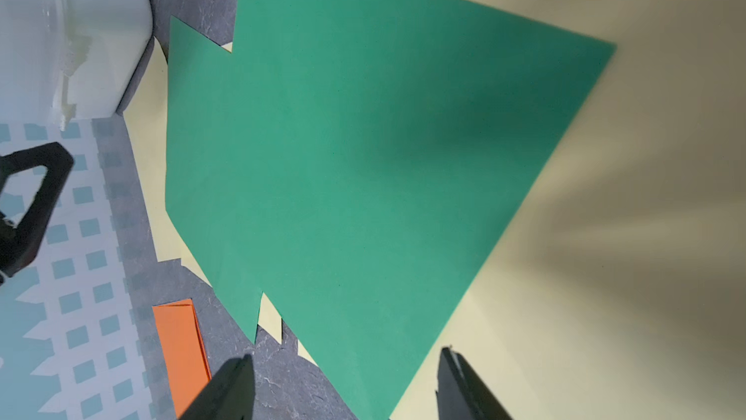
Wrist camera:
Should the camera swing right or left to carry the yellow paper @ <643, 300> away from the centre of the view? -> left
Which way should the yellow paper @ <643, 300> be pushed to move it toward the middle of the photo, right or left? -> left
